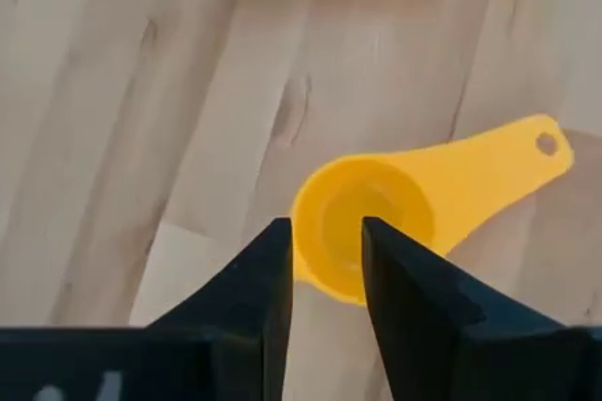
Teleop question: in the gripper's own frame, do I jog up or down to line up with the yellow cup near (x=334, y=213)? down
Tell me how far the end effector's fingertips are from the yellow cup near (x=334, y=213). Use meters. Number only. 0.098
